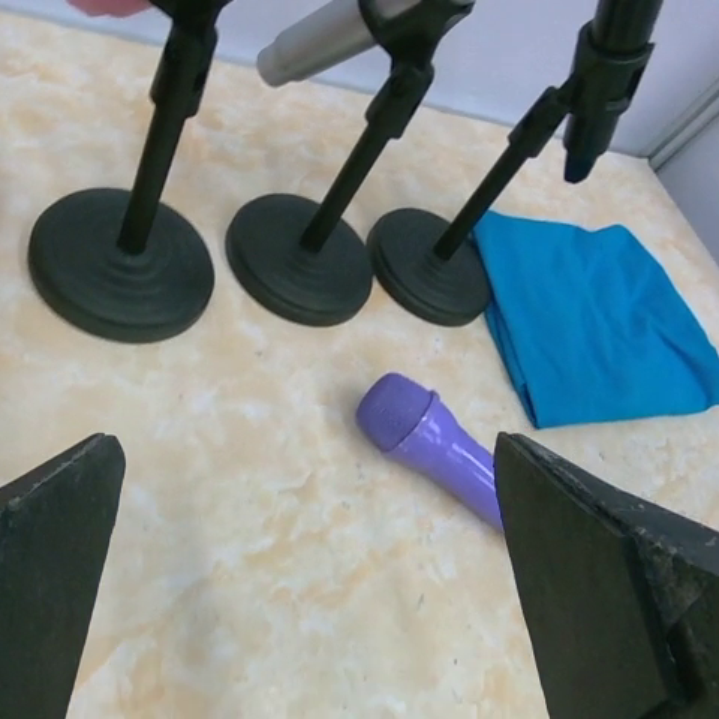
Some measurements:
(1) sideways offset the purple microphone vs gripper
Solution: 0.060 m to the right
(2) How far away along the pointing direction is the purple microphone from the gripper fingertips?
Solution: 0.136 m
